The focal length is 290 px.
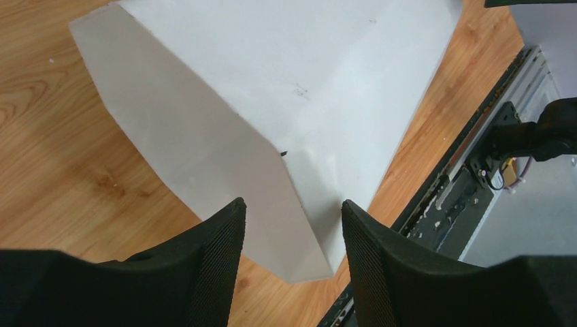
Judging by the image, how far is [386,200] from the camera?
1.412 ft

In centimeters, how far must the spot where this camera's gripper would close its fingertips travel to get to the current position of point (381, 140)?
7.1

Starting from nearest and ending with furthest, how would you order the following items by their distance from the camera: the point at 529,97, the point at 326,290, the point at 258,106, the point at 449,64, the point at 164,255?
the point at 164,255 → the point at 258,106 → the point at 326,290 → the point at 449,64 → the point at 529,97

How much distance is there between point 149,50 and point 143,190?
194 millimetres

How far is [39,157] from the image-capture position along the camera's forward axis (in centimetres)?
24.7

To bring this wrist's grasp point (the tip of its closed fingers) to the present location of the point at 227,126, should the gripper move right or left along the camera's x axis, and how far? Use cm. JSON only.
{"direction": "left", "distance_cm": 2.7}

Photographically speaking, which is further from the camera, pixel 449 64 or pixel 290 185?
pixel 449 64

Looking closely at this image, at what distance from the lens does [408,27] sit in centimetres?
20.4

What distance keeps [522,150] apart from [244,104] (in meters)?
0.574

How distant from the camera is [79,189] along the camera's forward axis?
259mm

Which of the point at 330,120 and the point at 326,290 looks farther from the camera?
the point at 326,290

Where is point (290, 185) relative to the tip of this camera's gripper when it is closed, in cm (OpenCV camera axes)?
(-0.1, -1.1, -2.8)

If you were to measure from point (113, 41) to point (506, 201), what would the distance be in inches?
27.03

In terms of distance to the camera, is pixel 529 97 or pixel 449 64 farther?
pixel 529 97

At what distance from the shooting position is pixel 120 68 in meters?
0.155

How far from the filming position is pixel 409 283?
61mm

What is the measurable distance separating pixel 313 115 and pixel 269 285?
26.9 centimetres

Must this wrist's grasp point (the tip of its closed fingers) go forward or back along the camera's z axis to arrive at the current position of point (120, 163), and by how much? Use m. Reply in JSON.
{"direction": "forward", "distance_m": 0.125}

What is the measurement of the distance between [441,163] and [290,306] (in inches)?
13.38

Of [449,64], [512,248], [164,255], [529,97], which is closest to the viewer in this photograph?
[164,255]

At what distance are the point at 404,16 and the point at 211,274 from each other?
20.3cm

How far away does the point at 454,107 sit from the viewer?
51.7cm

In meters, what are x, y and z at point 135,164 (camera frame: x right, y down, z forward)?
(-0.152, -0.002, 0.281)

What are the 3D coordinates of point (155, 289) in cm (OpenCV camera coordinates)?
(-2.6, 2.3, 5.4)

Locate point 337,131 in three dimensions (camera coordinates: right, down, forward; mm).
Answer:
(20, -17, 139)

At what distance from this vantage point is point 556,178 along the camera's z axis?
686 millimetres

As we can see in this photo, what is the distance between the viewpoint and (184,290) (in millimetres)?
68
